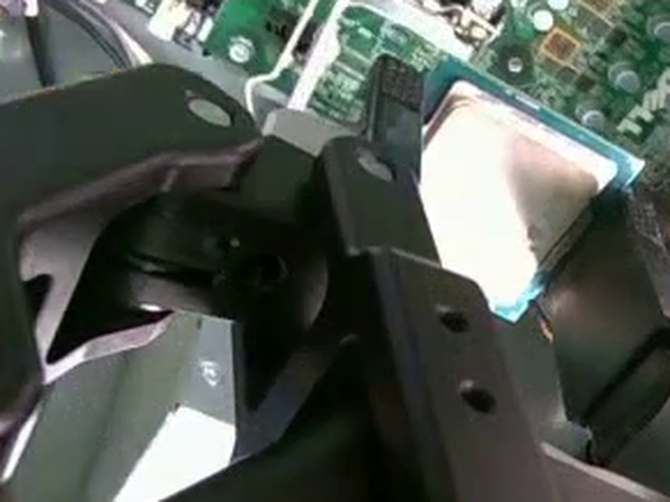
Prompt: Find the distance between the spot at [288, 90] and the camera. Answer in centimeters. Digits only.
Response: 30.7

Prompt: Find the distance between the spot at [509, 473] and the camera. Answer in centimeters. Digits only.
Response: 7.5

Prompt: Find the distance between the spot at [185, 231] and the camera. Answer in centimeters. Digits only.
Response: 11.0

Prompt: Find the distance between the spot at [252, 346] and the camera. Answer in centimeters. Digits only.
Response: 11.6

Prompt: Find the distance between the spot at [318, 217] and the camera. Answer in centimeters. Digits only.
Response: 11.1

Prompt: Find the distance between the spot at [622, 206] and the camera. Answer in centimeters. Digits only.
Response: 15.1

